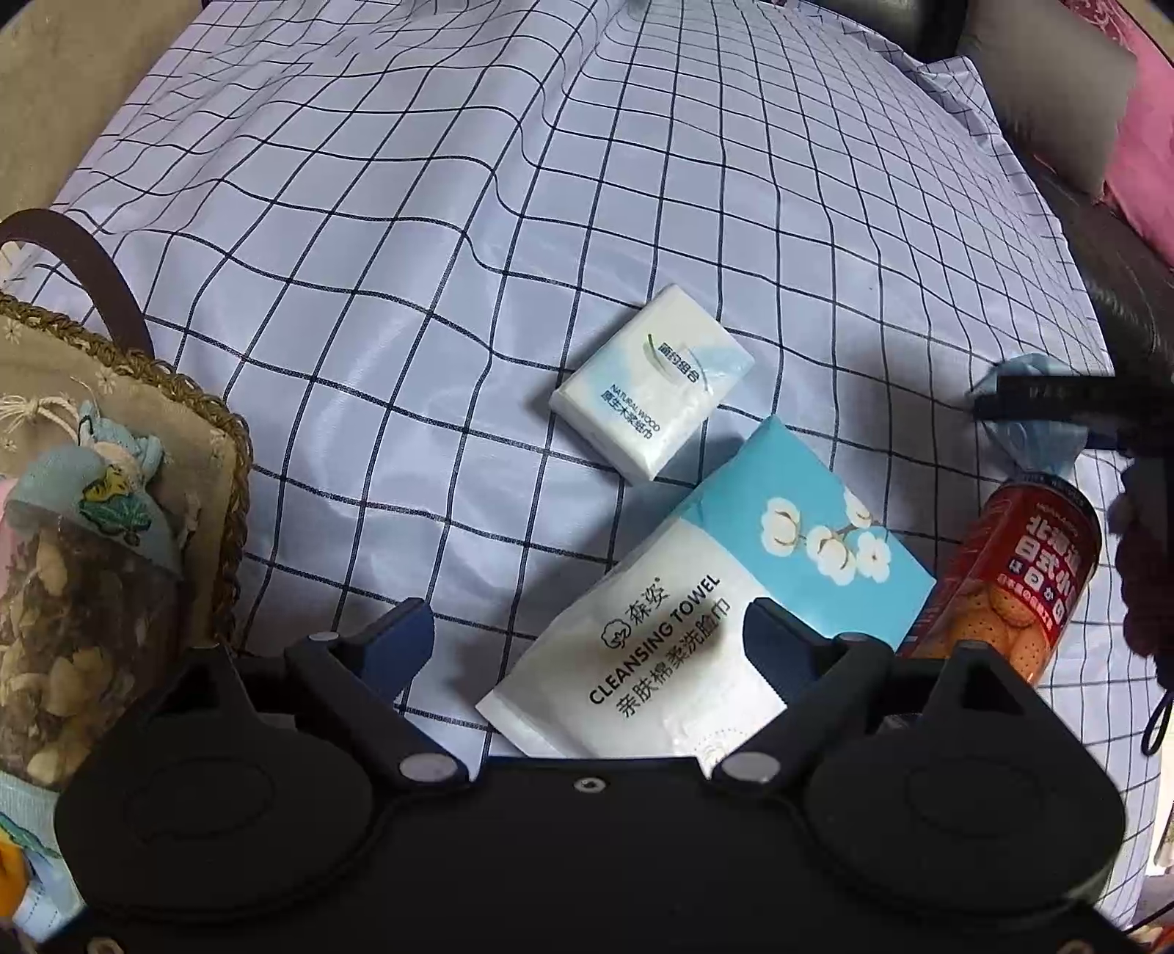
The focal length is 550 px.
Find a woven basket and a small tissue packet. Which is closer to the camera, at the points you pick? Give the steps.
Woven basket: at (228, 470), depth ≈ 12.5 cm
Small tissue packet: at (651, 382), depth ≈ 21.3 cm
Comparison: 12.5 < 21.3
Closer: woven basket
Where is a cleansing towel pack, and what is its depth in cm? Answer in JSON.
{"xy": [705, 617], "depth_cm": 16.5}
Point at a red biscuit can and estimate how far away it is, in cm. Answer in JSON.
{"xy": [1028, 573], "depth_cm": 17.3}
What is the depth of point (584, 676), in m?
0.156
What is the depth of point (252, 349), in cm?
18.3
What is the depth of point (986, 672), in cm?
7.2
